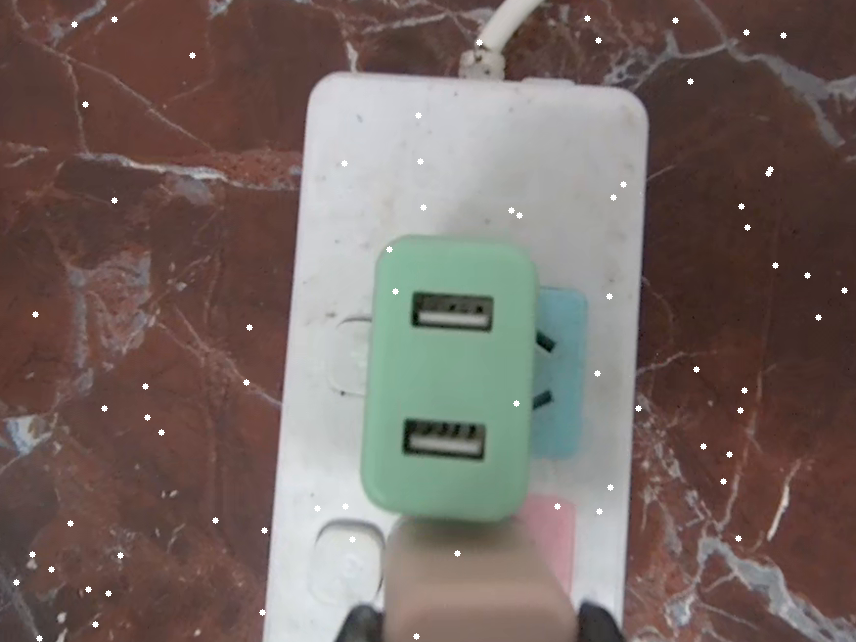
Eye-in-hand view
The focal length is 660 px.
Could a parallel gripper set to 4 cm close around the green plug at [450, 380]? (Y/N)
Y.
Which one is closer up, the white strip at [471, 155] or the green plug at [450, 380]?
The green plug.
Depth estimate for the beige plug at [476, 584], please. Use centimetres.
8.6 cm.
